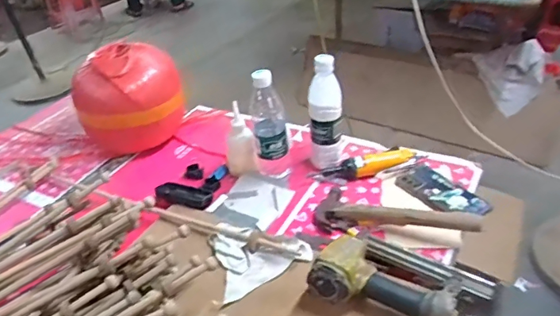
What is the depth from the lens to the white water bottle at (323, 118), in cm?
93.5
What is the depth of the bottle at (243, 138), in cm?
97.4
